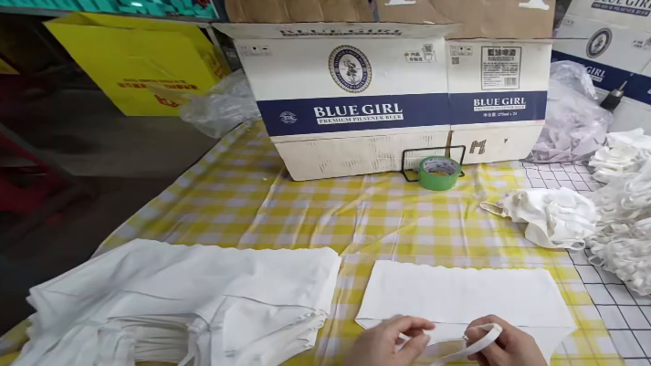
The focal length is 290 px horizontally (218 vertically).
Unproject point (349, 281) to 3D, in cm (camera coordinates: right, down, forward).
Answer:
(3.2, 20.9, 45.2)

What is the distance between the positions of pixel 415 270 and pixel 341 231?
17.5 centimetres

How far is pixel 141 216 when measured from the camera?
2.164 ft

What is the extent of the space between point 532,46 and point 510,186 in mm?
390

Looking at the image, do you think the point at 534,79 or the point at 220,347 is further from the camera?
the point at 534,79

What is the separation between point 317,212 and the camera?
2.033 ft

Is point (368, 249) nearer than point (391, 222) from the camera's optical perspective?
Yes

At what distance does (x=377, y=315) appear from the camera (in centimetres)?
38.5

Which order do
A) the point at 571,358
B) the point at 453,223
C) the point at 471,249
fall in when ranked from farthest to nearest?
the point at 453,223 > the point at 471,249 > the point at 571,358

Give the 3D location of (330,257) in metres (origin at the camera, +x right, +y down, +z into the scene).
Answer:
(0.005, 0.152, 0.455)

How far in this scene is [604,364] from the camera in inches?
9.80

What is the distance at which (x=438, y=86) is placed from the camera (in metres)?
0.58

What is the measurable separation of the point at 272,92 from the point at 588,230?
25.81 inches

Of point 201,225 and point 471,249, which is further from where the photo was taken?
point 201,225

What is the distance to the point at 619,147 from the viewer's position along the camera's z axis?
0.59 metres

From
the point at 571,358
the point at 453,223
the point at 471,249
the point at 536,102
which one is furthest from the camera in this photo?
the point at 536,102

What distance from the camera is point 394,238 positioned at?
51.6 centimetres

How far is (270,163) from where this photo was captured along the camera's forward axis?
816 millimetres

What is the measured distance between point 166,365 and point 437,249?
0.41m

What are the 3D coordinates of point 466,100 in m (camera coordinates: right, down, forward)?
(0.292, -0.240, 0.595)

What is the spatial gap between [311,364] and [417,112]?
0.60m

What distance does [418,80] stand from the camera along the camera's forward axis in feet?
1.92

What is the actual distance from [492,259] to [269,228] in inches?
16.46
